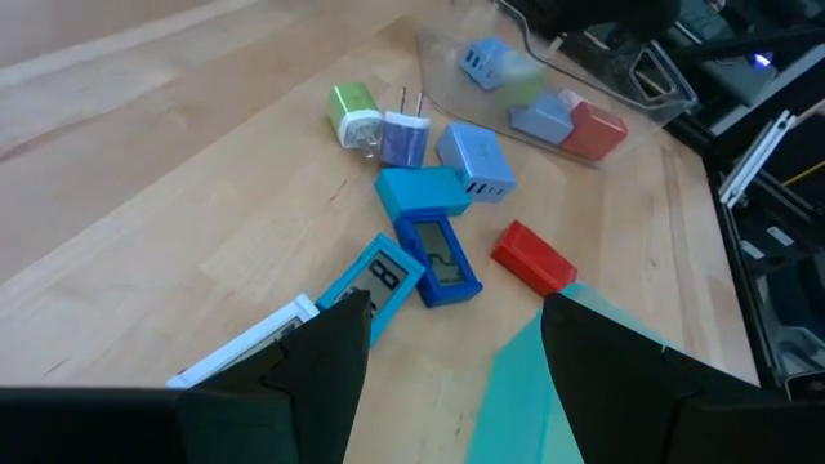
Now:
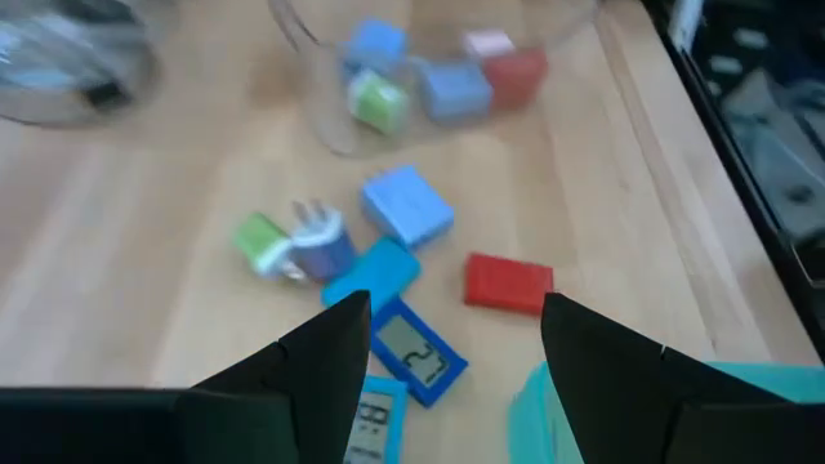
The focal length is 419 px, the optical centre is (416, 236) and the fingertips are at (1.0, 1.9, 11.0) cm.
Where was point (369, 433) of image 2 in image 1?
[374, 287]
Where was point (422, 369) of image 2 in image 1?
[440, 271]
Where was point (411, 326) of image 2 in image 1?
[444, 237]
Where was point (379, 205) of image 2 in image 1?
[458, 142]
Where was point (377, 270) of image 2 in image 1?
[432, 183]
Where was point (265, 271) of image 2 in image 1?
[347, 125]
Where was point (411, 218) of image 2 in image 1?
[480, 164]
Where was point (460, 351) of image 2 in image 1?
[479, 277]
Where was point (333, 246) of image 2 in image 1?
[414, 136]
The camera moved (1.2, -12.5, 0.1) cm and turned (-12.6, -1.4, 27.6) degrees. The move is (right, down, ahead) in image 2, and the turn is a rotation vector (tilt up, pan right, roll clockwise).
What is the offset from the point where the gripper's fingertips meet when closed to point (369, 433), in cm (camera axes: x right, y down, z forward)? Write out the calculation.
Same point in image 1: (374, 287)
Lens distortion: small
With the camera's turn undone = (374, 287) rotated by (12.6, 1.4, -27.6) degrees = (391, 209)
Shift in y = 209 − 433 = -224 px
Pixels from centre = 209 − 236 = -27 px
Depth = (focal length × move down − pixels from centre × move ahead) ÷ shift = (419 × (-12.5) − (-27) × 0.1) ÷ (-224) = (-5237.5 − (-2.7)) ÷ (-224) = -5234.8 ÷ (-224) = 23.4 cm
Right of the camera = (x − centre x) × depth ÷ focal length = (369 − 416) × 23.4 ÷ 419 = -2.6 cm
Down from the camera = (y − centre y) × depth ÷ focal length = (433 − 236) × 23.4 ÷ 419 = 11.0 cm
From the fingertips = (right, down, depth) − fingertips = (-2.6, 11.0, 23.4) − (1.0, 1.9, 11.0) = (-3.6, 9.1, 12.4) cm
Between the fingers? no
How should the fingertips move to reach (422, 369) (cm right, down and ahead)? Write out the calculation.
Same point in image 1: (440, 271)
Lens distortion: small
With the camera's turn undone = (440, 271) rotated by (12.6, 1.4, -27.6) degrees = (442, 164)
Shift in y = 164 − 369 = -205 px
Pixels from centre = 164 − 236 = -72 px
Depth = (focal length × move down − pixels from centre × move ahead) ÷ shift = (419 × (-12.5) − (-72) × 0.1) ÷ (-205) = (-5237.5 − (-7.2)) ÷ (-205) = -5230.3 ÷ (-205) = 25.5 cm
Right of the camera = (x − centre x) × depth ÷ focal length = (422 − 416) × 25.5 ÷ 419 = 0.4 cm
Down from the camera = (y − centre y) × depth ÷ focal length = (369 − 236) × 25.5 ÷ 419 = 8.1 cm
From the fingertips = (right, down, depth) − fingertips = (0.4, 8.1, 25.5) − (1.0, 1.9, 11.0) = (-0.6, 6.2, 14.5) cm
Between the fingers? no
